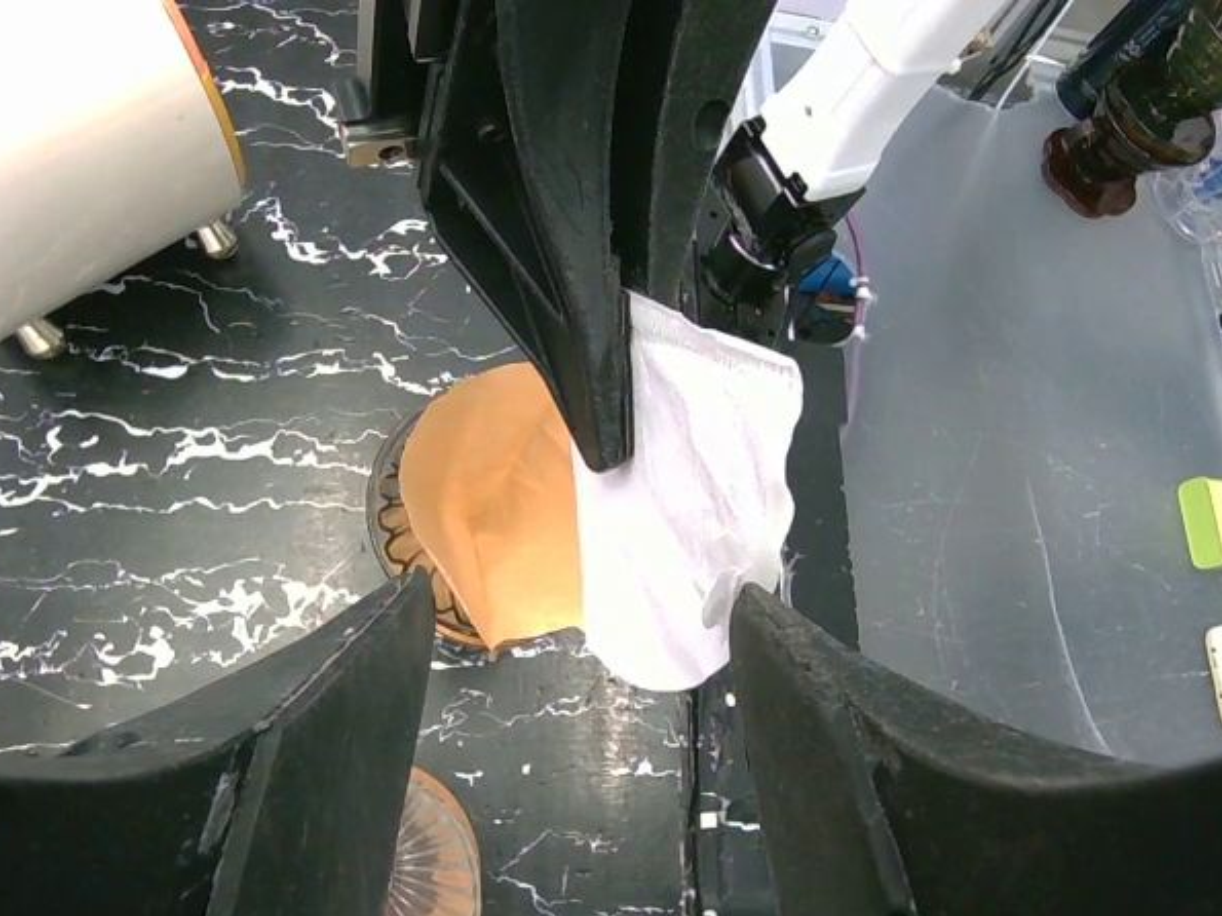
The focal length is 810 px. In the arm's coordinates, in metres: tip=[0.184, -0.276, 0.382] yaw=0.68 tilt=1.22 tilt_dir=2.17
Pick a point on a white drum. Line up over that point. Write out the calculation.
White drum: at (93, 153)
Where the gripper would land: (458, 726)
Gap right in the image ≈ -0.197 m
Gap up in the image ≈ 0.249 m
Image right, in the arm's axes = (cos(yaw), sin(yaw)) = (cos(0.68), sin(0.68)) = (0.778, 0.629)
Image up, in the arm's axes = (-sin(yaw), cos(yaw)) = (-0.629, 0.778)
Move = gap right × image right + gap up × image up = -0.197 × (0.778, 0.629) + 0.249 × (-0.629, 0.778) = (-0.310, 0.070) m
Target = tip + move = (0.184, -0.276) + (-0.310, 0.070) = (-0.126, -0.206) m
Distance to move = √((-0.310)² + 0.070²) = 0.318 m
Lined up before moving (within 0.02 m)? 0.318 ≥ 0.02, so no
